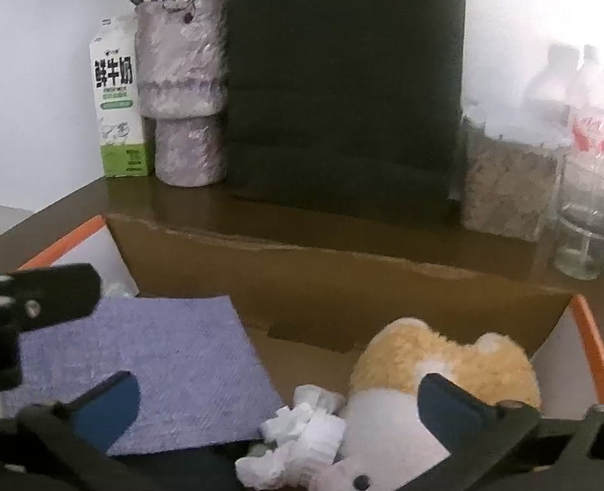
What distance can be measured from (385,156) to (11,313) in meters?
0.40

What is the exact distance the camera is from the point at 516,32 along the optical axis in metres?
0.44

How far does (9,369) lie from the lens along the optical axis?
0.09 metres

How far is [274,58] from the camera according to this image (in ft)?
1.46

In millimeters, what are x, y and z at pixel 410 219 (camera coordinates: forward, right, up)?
(462, 117, 28)

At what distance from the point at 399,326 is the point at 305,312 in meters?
0.09

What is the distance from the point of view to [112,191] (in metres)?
0.56

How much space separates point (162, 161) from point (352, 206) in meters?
0.26

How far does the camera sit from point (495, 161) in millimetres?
411

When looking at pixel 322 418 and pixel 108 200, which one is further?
pixel 108 200

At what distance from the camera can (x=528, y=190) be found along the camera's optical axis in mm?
413

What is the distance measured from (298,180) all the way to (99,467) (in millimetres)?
449

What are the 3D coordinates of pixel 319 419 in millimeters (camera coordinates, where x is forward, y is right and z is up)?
(187, 9, -78)

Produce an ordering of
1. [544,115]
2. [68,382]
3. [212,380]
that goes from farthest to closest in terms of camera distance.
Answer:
[544,115]
[212,380]
[68,382]

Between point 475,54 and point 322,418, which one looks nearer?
point 322,418

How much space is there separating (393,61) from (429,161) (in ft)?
0.35

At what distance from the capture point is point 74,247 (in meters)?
0.28

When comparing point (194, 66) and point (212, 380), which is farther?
point (194, 66)

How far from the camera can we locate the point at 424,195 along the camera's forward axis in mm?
446

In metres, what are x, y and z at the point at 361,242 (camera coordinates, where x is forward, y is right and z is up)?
(0.435, 0.059, 0.003)

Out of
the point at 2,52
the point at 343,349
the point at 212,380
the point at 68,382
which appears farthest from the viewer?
the point at 2,52

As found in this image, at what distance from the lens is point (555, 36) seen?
0.42 metres

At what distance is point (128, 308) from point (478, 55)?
476mm
